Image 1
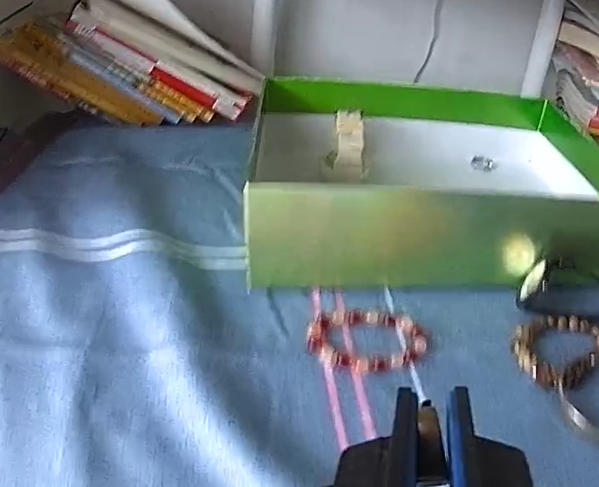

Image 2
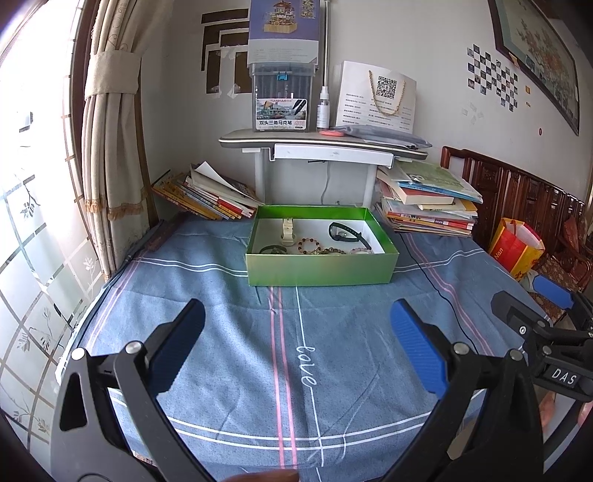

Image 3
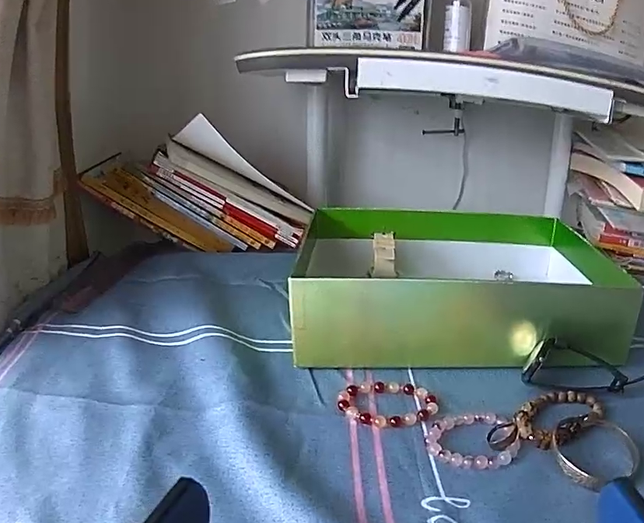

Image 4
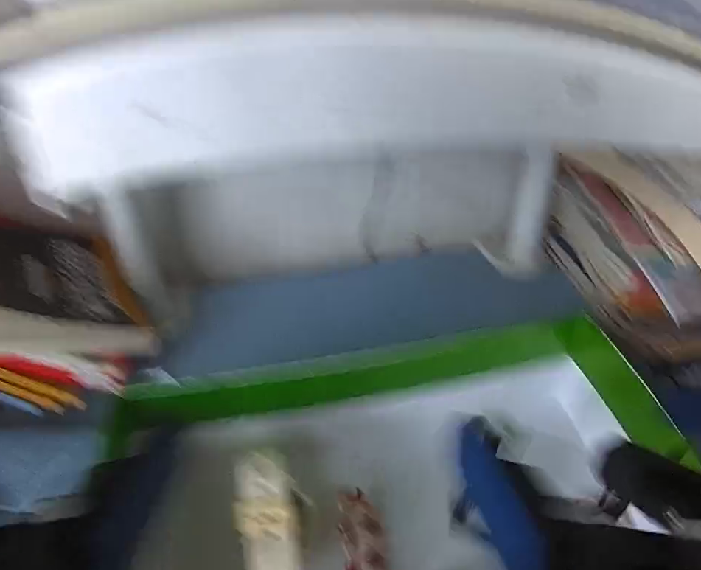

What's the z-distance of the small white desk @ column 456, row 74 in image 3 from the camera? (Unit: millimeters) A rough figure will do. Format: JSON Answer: {"answer_mm": 395}
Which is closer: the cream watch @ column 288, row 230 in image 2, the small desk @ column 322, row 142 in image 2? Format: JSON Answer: {"answer": "small desk"}
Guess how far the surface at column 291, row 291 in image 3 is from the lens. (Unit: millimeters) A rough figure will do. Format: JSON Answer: {"answer_mm": 334}
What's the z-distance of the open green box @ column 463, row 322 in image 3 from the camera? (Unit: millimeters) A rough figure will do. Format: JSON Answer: {"answer_mm": 332}
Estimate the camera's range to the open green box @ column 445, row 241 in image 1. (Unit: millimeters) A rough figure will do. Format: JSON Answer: {"answer_mm": 304}
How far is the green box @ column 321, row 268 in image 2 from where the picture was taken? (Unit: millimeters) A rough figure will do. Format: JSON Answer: {"answer_mm": 394}
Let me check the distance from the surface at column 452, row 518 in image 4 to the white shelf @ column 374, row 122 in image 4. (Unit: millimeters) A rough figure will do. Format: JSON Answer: {"answer_mm": 216}
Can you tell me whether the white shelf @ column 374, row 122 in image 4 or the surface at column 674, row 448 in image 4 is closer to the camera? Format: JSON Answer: {"answer": "white shelf @ column 374, row 122 in image 4"}
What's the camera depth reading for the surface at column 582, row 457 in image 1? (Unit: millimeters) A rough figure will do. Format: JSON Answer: {"answer_mm": 217}
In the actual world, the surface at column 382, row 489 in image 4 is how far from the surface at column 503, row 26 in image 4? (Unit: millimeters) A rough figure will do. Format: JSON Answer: {"answer_mm": 228}
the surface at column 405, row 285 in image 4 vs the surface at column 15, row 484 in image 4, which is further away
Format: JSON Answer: {"answer": "surface at column 405, row 285 in image 4"}
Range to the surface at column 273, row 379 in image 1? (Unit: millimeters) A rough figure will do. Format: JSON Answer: {"answer_mm": 266}
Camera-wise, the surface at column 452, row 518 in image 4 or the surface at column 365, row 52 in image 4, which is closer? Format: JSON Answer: {"answer": "surface at column 365, row 52 in image 4"}
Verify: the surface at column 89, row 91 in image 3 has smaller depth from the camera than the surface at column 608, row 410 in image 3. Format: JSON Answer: {"answer": false}
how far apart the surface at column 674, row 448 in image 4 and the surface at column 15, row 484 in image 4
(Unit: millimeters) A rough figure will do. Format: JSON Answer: {"answer_mm": 390}
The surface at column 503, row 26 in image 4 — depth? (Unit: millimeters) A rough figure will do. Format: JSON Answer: {"answer_mm": 80}
